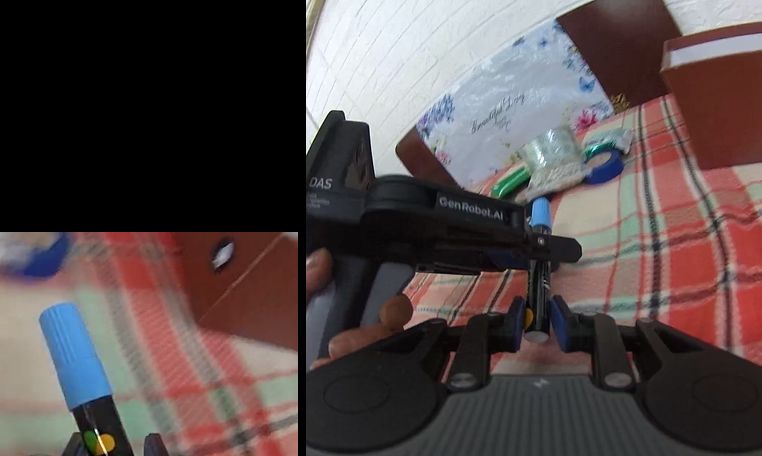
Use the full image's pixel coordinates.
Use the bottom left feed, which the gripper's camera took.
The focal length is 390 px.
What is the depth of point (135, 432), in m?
0.202
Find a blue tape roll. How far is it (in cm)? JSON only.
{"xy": [36, 241], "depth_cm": 23.2}
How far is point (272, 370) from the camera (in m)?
0.277
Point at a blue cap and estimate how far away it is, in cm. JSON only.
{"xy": [74, 360], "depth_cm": 12.6}
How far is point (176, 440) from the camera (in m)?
0.209
